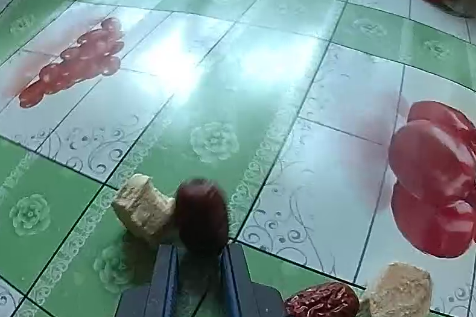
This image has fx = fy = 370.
Question: Before I do anything, I need to know how wide the brown round fruit at column 200, row 215 is. Report lengths in mm.
Answer: 18 mm

Question: What is the Euclidean distance between the chunk at column 394, row 302 and the wrinkled red date at column 327, row 305 (mm)?
Answer: 23 mm

Question: please estimate depth for the chunk at column 394, row 302
Report lengths in mm.
Answer: 100 mm

Question: What's the range from the camera to the brown round fruit at column 200, row 215 (mm)?
Answer: 122 mm

